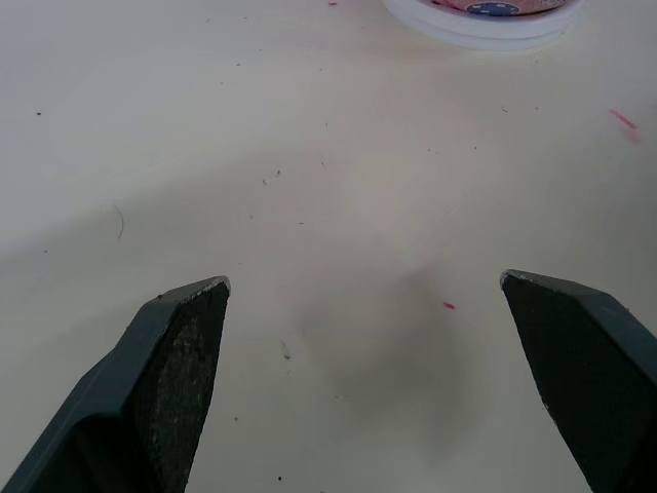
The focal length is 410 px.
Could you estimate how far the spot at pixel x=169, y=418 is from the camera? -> around 0.066 metres
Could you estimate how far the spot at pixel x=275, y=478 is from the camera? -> around 0.091 metres
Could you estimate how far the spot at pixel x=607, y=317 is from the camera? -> around 0.069 metres
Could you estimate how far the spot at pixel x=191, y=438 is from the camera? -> around 0.074 metres
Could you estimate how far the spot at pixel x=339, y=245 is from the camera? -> around 0.137 metres
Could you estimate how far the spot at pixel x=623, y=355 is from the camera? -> around 0.062 metres
